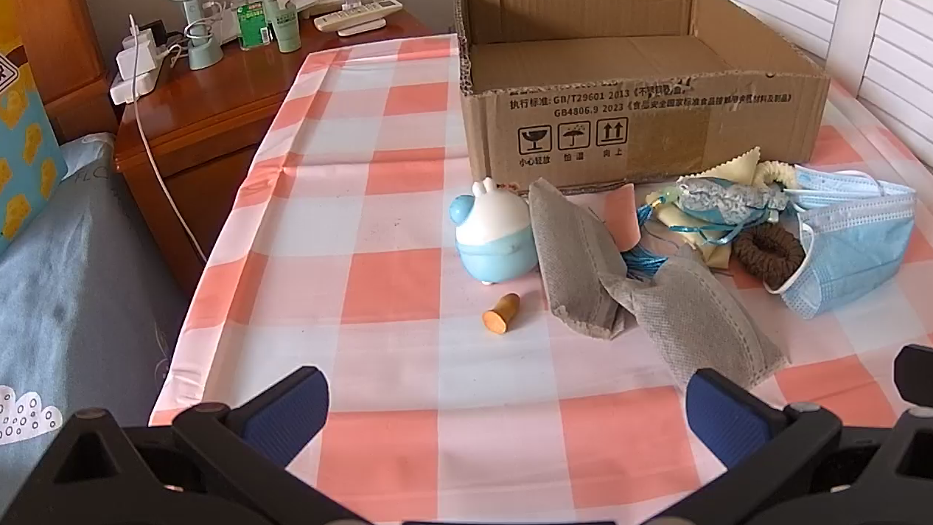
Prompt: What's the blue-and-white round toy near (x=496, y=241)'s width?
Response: My estimate is 1.6 inches.

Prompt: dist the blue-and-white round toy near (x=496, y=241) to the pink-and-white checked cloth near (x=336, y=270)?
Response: 4.1 inches or so.

